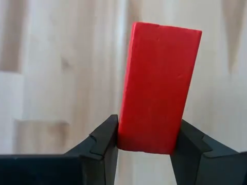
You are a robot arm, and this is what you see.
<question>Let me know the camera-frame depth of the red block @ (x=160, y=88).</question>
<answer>approx. 7.1cm</answer>
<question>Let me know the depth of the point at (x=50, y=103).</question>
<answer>approx. 14.6cm</answer>
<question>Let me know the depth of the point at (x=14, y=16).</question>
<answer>approx. 14.9cm</answer>
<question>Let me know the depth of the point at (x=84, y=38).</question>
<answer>approx. 15.2cm</answer>
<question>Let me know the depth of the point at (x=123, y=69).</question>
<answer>approx. 15.3cm</answer>
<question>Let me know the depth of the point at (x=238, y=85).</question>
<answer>approx. 16.1cm</answer>
